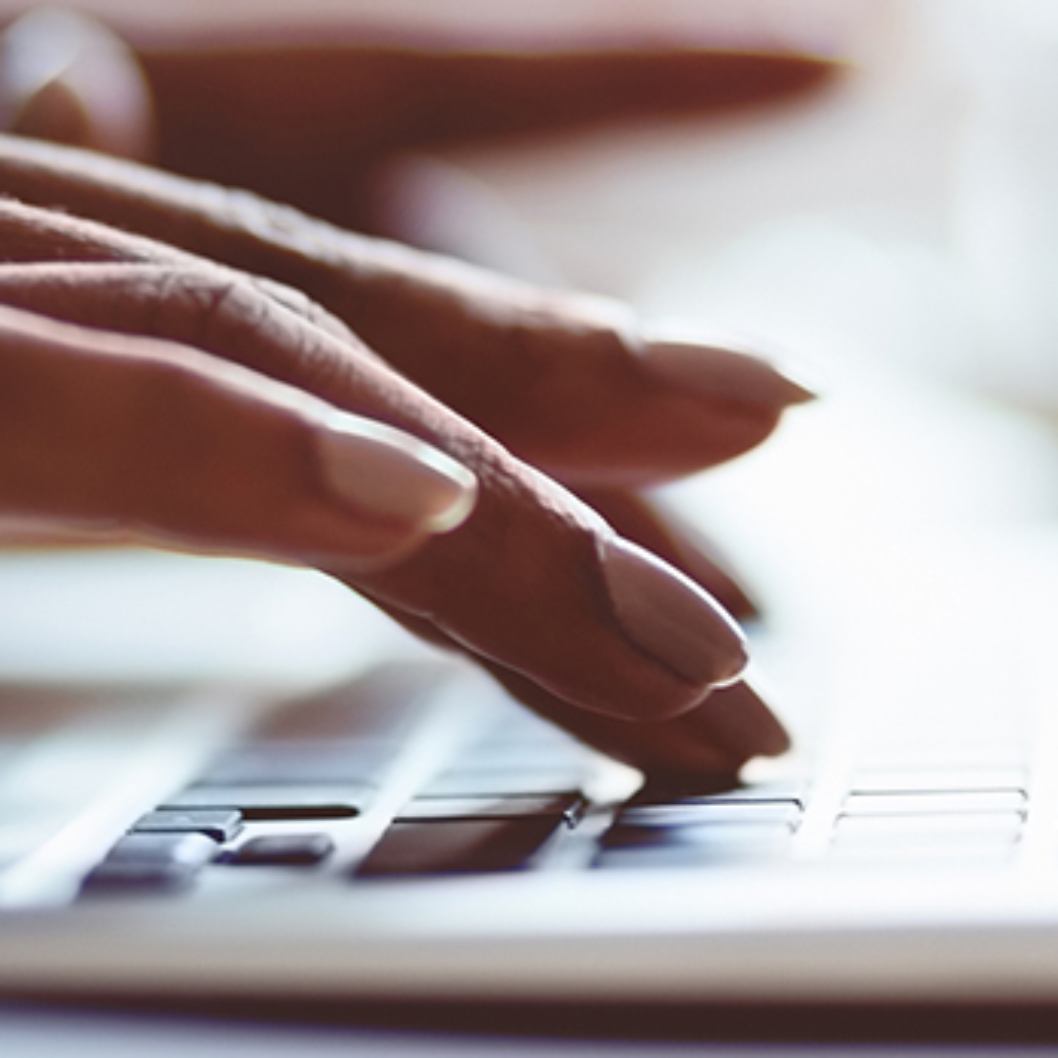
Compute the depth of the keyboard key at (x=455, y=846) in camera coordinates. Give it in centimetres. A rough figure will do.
It's roughly 19 centimetres from the lens.
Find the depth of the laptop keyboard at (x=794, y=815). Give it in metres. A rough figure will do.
It's 0.20 metres away.
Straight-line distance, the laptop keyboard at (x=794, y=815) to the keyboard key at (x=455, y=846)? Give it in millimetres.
Around 27 millimetres, point to point.
